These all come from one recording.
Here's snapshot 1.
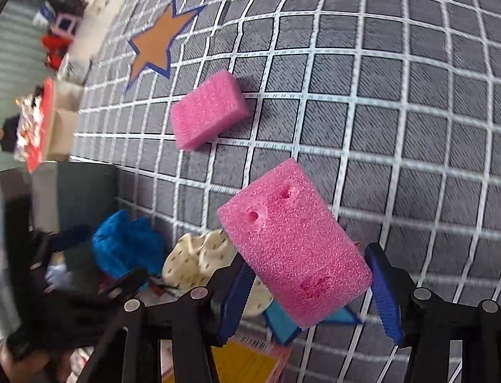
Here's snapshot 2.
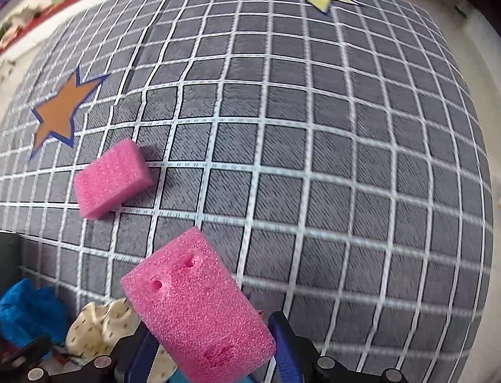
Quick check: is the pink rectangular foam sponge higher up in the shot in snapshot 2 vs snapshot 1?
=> no
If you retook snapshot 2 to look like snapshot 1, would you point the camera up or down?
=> down
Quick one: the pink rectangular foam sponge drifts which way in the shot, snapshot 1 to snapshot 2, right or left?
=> left
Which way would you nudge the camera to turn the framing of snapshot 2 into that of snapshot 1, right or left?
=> left
